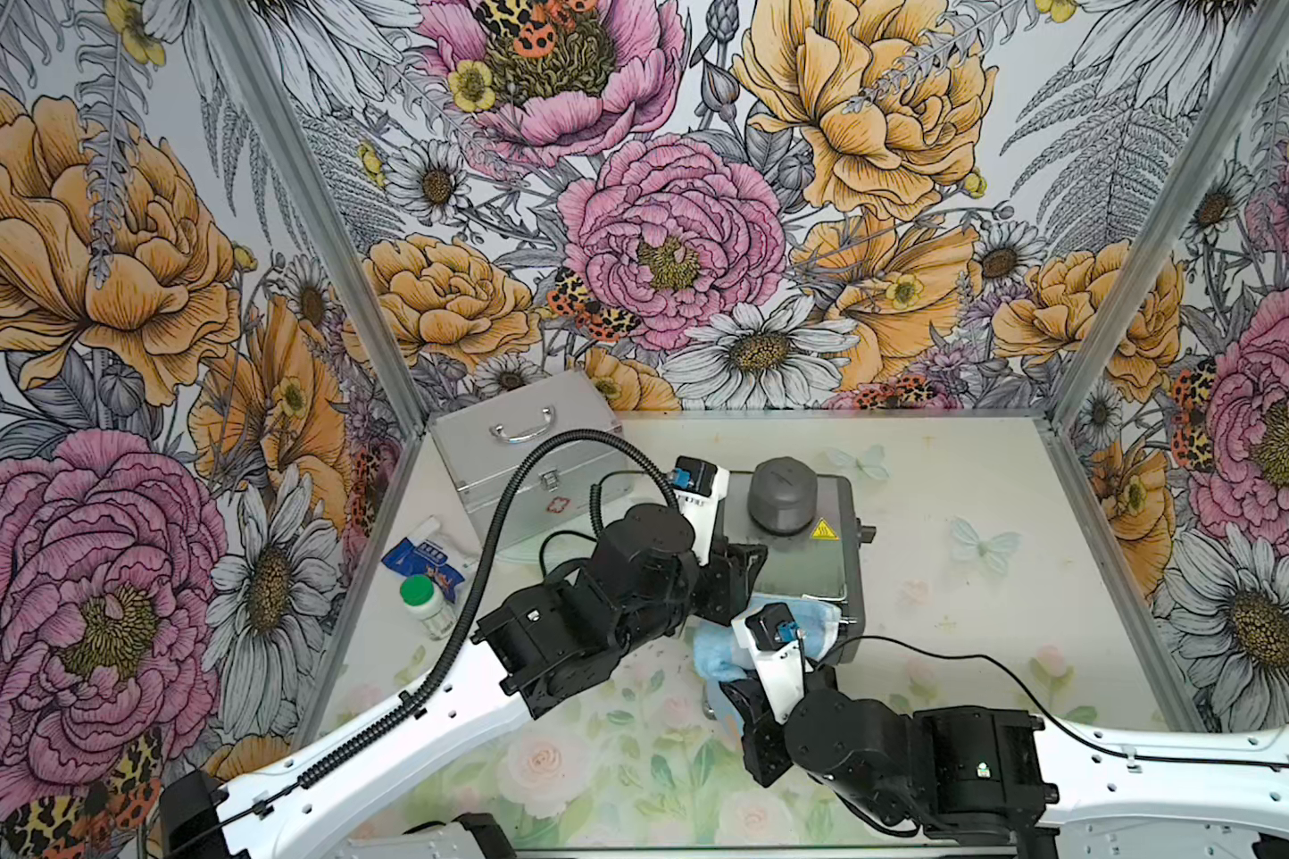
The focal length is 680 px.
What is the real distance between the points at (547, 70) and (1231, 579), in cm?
108.1
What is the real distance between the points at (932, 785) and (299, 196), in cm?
102.5
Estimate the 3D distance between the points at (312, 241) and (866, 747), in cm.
98.7
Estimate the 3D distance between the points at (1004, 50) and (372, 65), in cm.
77.0
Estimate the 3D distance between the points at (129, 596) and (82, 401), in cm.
19.1
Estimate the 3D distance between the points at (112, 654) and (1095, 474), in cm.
136.3
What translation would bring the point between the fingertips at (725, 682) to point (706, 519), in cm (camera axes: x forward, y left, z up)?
-5.3, 1.8, 16.1
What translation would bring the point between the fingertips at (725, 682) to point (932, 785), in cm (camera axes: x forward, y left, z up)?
-17.6, -14.3, -1.9
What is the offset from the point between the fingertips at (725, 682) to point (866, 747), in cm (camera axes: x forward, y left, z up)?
-22.0, -8.7, 2.5
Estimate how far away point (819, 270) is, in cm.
104.5
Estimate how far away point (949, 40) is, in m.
0.818
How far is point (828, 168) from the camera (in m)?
0.928
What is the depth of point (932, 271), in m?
1.050
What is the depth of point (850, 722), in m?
0.454
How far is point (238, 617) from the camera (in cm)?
81.1
